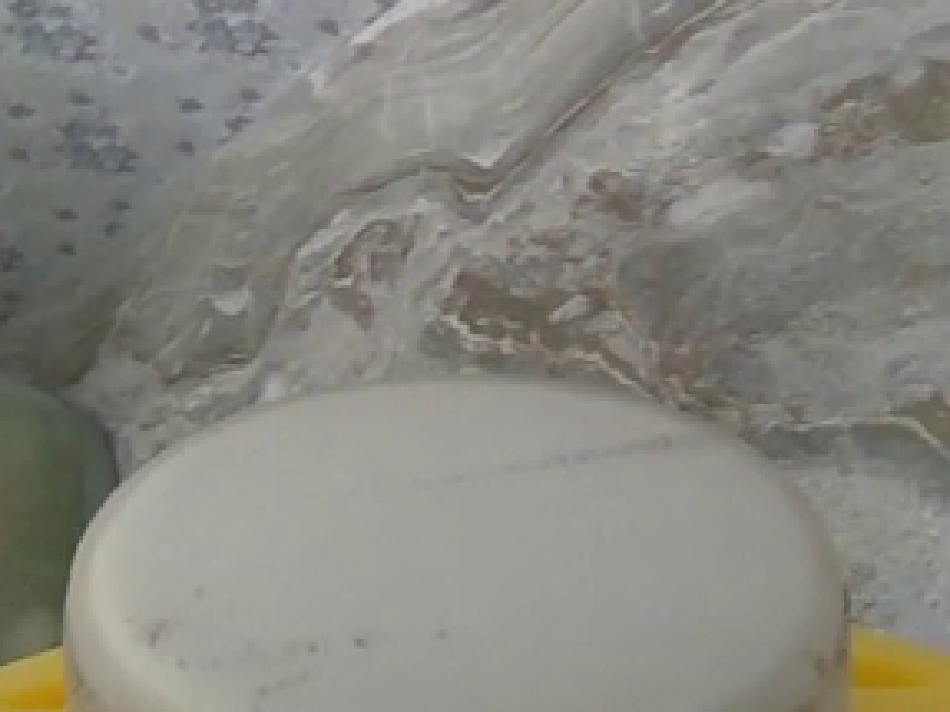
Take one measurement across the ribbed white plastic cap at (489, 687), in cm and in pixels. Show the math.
True size ~ 3.6 cm
Endpoints: (71, 687), (845, 687)
Size in the image = 845 - 71 = 774 px
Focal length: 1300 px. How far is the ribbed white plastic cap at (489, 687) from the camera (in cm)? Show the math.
Distance = focal length * true size / size in the image = 1300 * 3.6 / 774 = 6.0 cm
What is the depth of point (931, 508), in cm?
31.8
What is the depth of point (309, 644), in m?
0.06
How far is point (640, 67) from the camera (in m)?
0.46
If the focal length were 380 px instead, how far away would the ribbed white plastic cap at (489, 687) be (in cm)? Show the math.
Distance = focal length * true size / size in the image = 380 * 3.6 / 774 = 1.8 cm
